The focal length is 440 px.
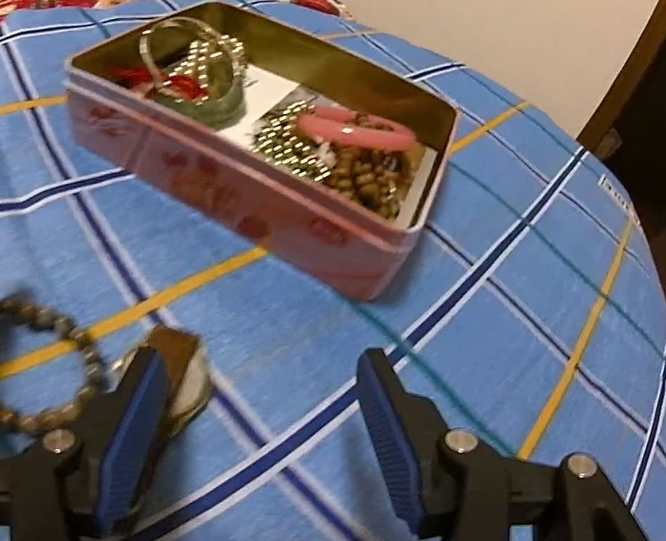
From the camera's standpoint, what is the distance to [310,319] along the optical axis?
0.613ft

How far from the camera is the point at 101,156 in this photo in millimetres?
203

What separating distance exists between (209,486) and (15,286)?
112 mm

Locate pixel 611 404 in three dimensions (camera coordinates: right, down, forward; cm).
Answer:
(16.8, 7.9, 20.9)

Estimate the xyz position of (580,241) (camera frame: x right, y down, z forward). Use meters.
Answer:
(0.192, -0.019, 0.294)

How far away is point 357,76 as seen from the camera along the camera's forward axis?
10.96 inches

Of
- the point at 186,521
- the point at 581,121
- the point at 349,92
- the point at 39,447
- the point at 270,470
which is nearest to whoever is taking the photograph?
the point at 39,447

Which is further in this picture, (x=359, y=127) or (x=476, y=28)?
(x=476, y=28)

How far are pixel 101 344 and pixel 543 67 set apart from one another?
1368 millimetres

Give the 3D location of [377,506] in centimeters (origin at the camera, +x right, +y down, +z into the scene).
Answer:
(2.0, 8.8, 14.5)

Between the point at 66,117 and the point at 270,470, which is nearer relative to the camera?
the point at 270,470

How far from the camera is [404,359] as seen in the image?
0.620 ft

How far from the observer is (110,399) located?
8.4cm

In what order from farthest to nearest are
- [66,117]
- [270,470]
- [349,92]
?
[349,92] → [66,117] → [270,470]

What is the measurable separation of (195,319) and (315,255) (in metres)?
0.06

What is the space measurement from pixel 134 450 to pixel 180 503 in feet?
0.19

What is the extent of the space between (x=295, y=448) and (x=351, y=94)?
0.781 ft

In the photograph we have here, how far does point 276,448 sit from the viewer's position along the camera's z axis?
0.488 ft

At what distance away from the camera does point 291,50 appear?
0.28m

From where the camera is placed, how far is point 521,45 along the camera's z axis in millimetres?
1102

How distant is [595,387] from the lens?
214 mm

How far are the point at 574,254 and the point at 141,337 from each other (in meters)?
0.28

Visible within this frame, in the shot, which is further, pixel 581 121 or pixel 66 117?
pixel 581 121
